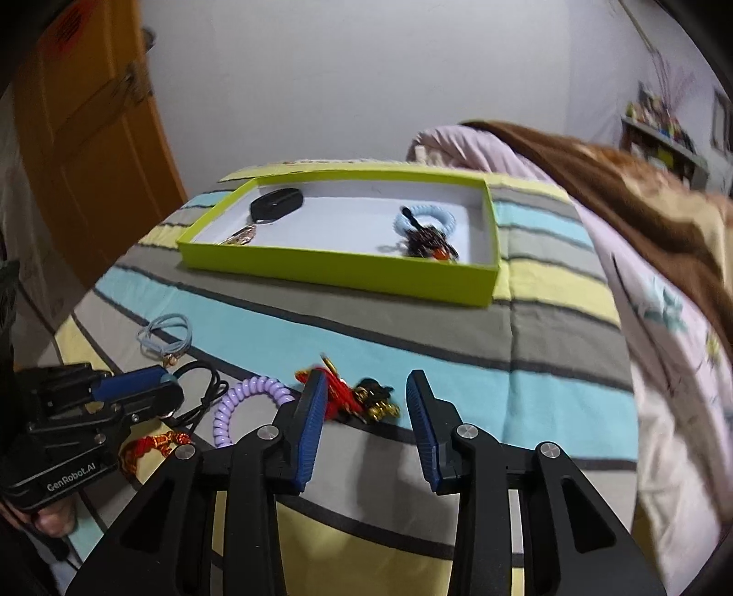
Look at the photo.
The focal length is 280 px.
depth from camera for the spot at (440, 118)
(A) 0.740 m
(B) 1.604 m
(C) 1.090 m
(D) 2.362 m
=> (C) 1.090 m
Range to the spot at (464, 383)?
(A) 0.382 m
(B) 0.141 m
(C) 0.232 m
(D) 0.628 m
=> (B) 0.141 m
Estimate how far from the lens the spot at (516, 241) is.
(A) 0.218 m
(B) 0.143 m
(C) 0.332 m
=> (A) 0.218 m
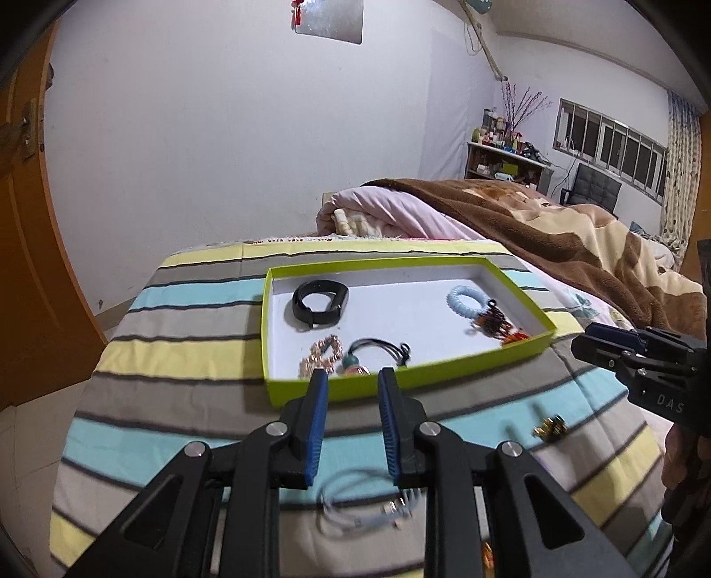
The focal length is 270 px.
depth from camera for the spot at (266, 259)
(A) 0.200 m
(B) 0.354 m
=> (B) 0.354 m
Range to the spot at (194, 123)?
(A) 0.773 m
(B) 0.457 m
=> (A) 0.773 m
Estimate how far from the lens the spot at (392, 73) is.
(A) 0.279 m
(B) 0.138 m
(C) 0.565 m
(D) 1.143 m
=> (D) 1.143 m
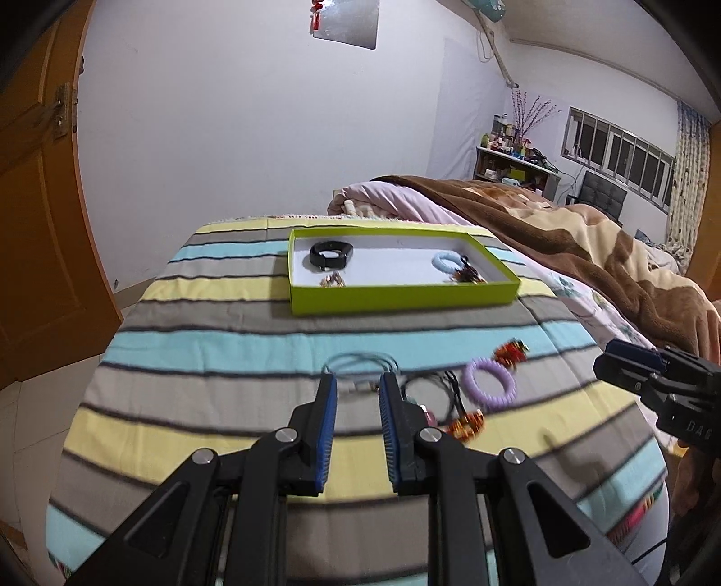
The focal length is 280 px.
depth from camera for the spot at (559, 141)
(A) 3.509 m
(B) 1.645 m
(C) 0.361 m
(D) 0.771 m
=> (B) 1.645 m
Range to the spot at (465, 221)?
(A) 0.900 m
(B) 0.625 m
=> (B) 0.625 m
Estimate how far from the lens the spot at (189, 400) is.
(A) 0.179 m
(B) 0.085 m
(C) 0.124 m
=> (A) 0.179 m
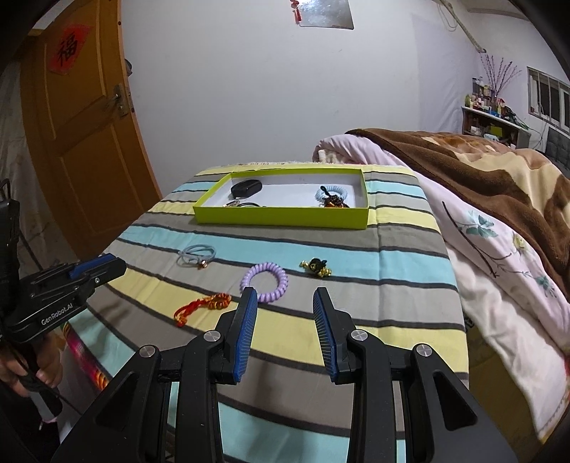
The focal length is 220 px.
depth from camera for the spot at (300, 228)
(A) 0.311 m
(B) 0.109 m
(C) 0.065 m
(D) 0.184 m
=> (A) 0.311 m
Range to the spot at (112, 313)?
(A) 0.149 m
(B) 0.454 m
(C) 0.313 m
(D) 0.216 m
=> (D) 0.216 m
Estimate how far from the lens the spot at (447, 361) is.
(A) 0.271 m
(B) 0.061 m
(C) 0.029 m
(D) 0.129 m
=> (D) 0.129 m
